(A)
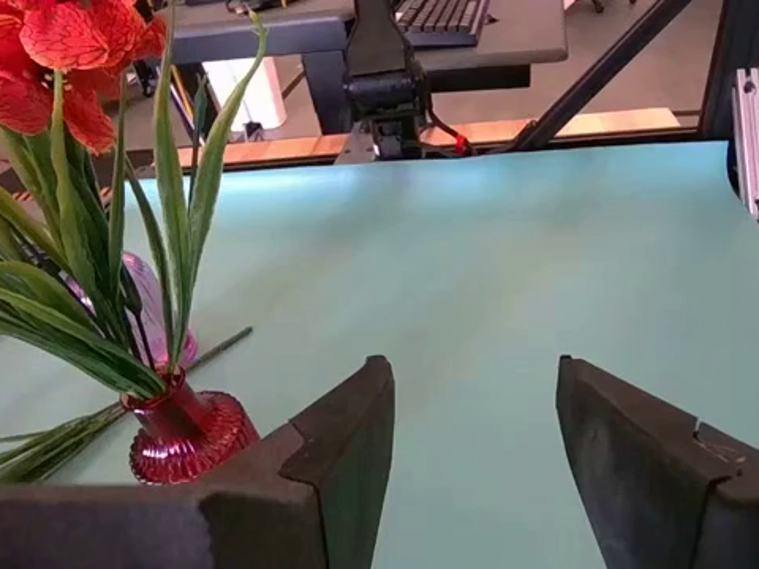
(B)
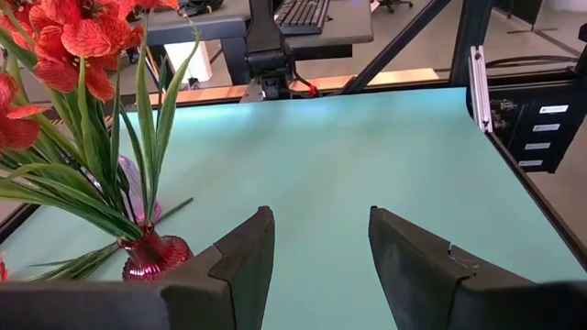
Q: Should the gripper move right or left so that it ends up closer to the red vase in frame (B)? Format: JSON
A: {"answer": "left"}
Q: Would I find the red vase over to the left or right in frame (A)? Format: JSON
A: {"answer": "left"}
